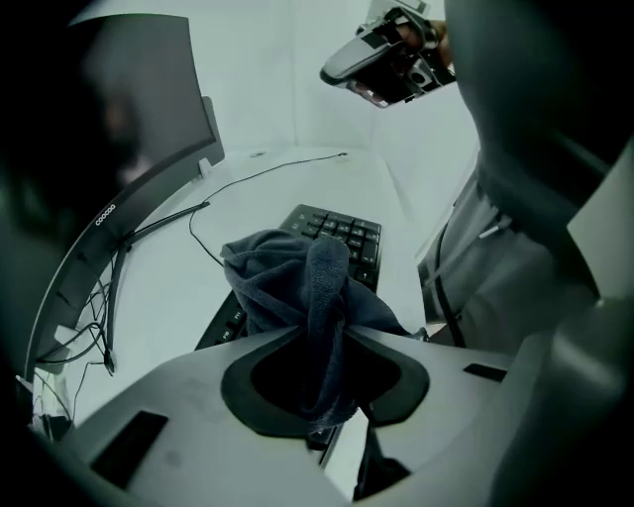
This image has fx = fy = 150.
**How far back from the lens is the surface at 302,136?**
540 millimeters from the camera.

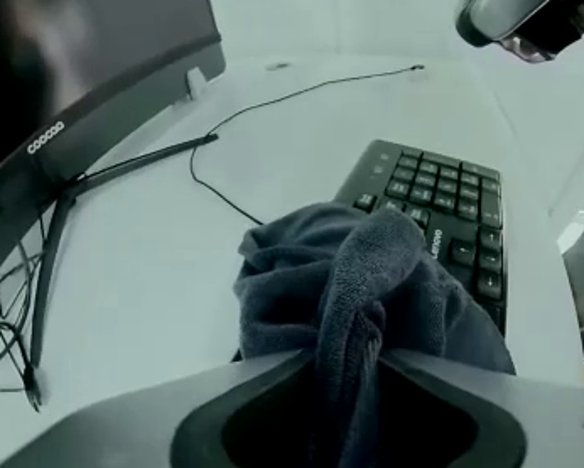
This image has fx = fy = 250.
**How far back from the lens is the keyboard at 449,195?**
177 millimeters from the camera.

